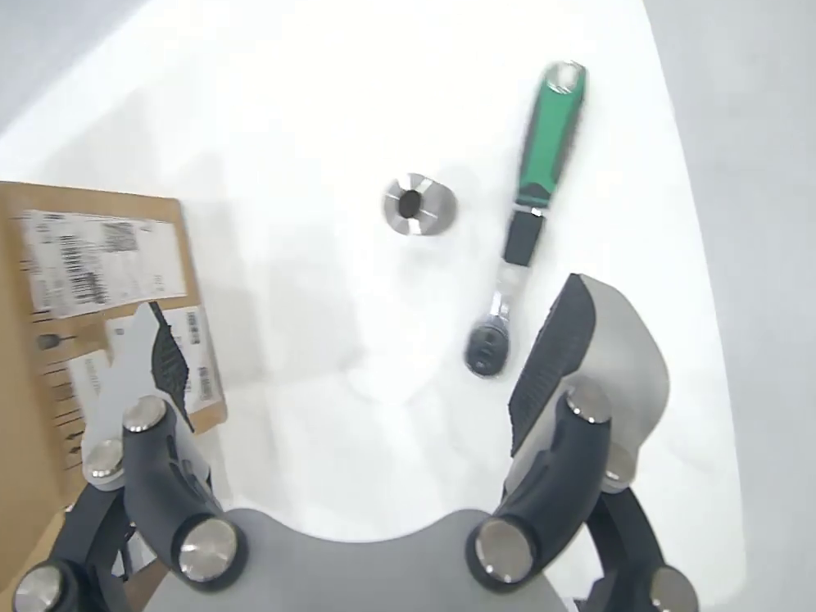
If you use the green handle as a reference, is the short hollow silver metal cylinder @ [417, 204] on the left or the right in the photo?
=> left
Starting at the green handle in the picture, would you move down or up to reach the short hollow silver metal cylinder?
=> down
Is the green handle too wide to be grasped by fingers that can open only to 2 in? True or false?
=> false
